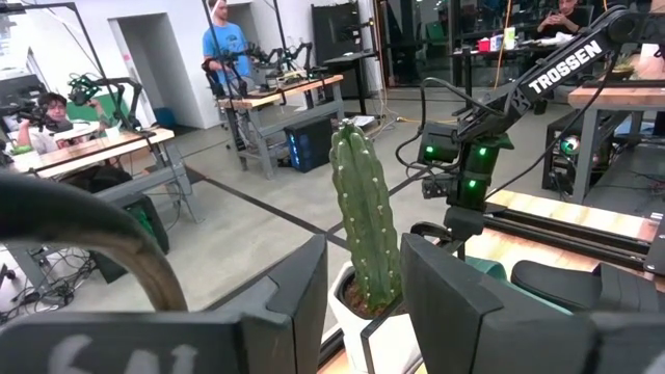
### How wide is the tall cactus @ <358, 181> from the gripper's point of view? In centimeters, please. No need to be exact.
6

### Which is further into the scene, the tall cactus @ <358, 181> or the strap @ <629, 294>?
strap

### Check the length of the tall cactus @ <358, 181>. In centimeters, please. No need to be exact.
25

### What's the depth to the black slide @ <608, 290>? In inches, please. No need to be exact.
20

